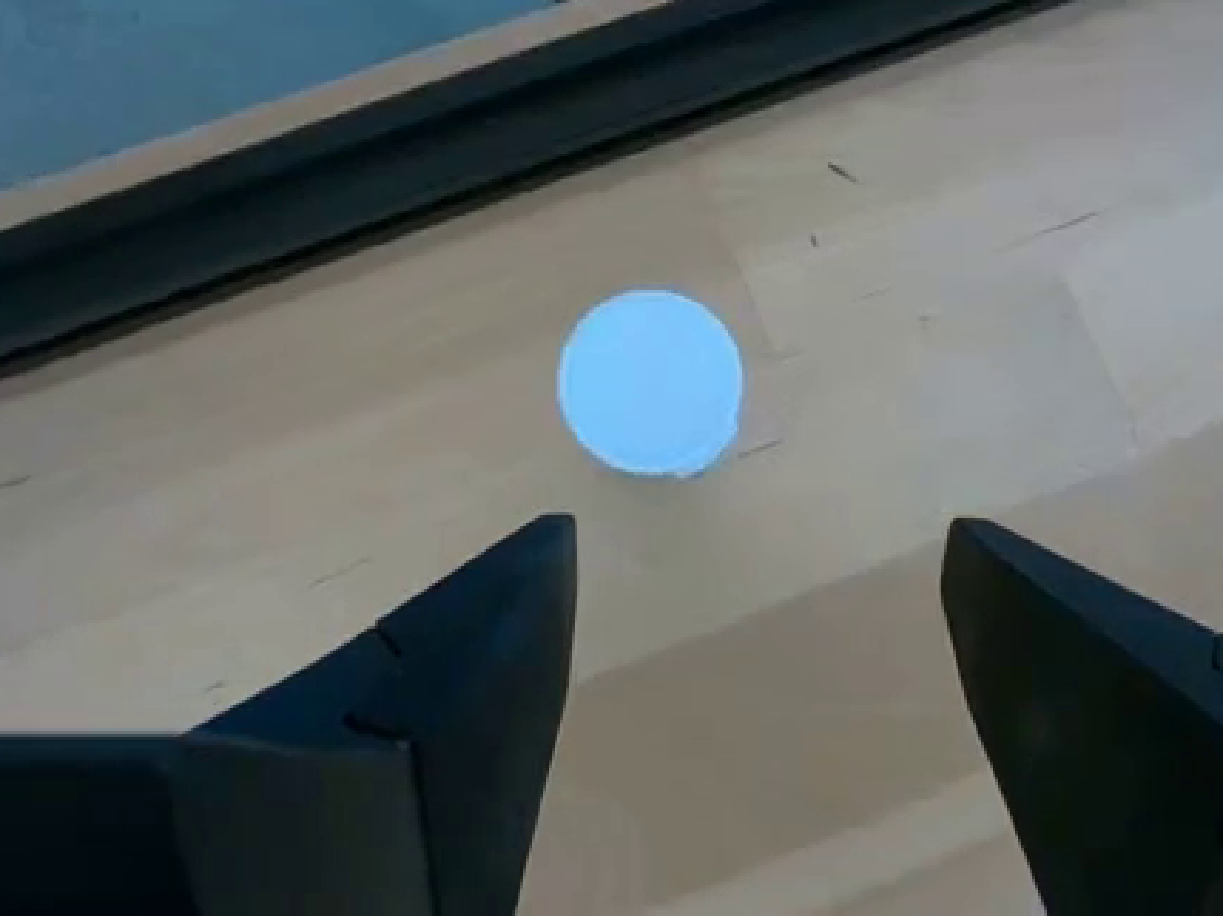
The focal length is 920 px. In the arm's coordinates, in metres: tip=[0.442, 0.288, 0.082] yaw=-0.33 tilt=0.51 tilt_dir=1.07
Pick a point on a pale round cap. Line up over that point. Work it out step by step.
Pale round cap: pixel (652, 382)
Spot straight below the gripper: (690, 566)
Offset right in the image ≈ -0.012 m
Offset up in the image ≈ 0.026 m
Image right, in the arm's axes = (cos(yaw), sin(yaw)) = (cos(-0.33), sin(-0.33)) = (0.946, -0.324)
Image up, in the arm's axes = (-sin(yaw), cos(yaw)) = (0.324, 0.946)
Move = offset right × image right + offset up × image up = -0.012 × (0.946, -0.324) + 0.026 × (0.324, 0.946) = (-0.003, 0.028) m
Goal = tip + move = (0.442, 0.288) + (-0.003, 0.028) = (0.439, 0.316) m
Length of the move = √((-0.003)² + 0.028²) = 0.028 m
Lined up already (within 0.02 m)? 0.028 ≥ 0.02, so no
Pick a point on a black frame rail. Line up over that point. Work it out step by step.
Black frame rail: pixel (328, 163)
Spot straight below the gripper: (690, 566)
Offset right in the image ≈ -0.073 m
Offset up in the image ≈ 0.078 m
Image right, in the arm's axes = (cos(yaw), sin(yaw)) = (cos(-0.33), sin(-0.33)) = (0.946, -0.324)
Image up, in the arm's axes = (-sin(yaw), cos(yaw)) = (0.324, 0.946)
Move = offset right × image right + offset up × image up = -0.073 × (0.946, -0.324) + 0.078 × (0.324, 0.946) = (-0.044, 0.097) m
Goal = tip + move = (0.442, 0.288) + (-0.044, 0.097) = (0.398, 0.385) m
Length of the move = √((-0.044)² + 0.097²) = 0.107 m
Lined up already (within 0.02 m)? 0.107 ≥ 0.02, so no
